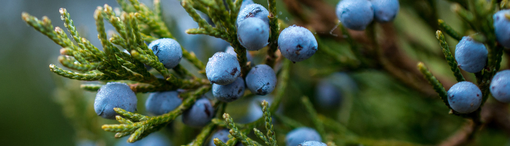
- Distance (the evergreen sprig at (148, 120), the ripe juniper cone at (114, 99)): 0.6 cm
